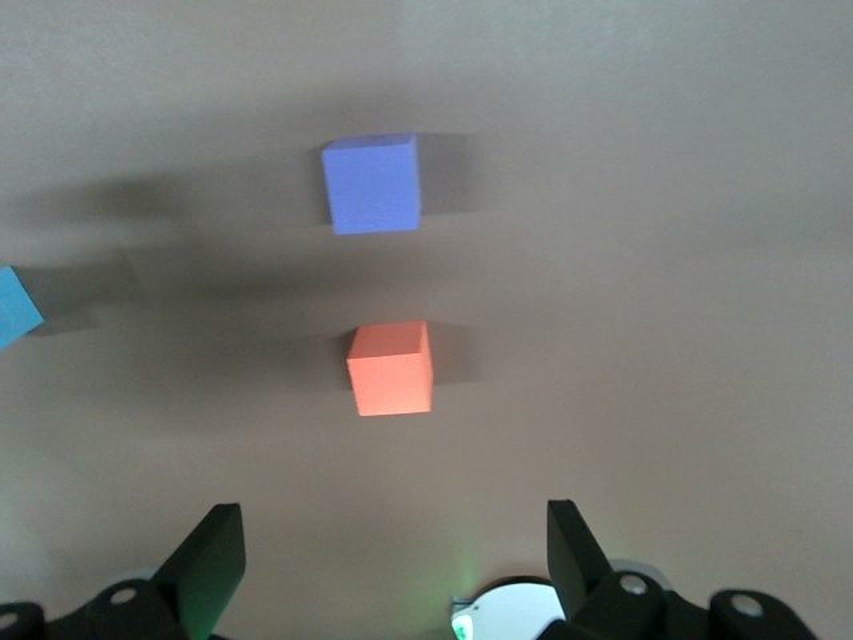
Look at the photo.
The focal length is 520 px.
In camera terms, does the TCP go up or down to point at the blue block located at (371,170)? up
What is the depth gap between the gripper fingertips and the orange block located at (389,363), along the approach direction only (cm)? Digits only. 26
gripper has to go left to reach the orange block located at (389,363)? Write 1 for yes and 0 for no. 1
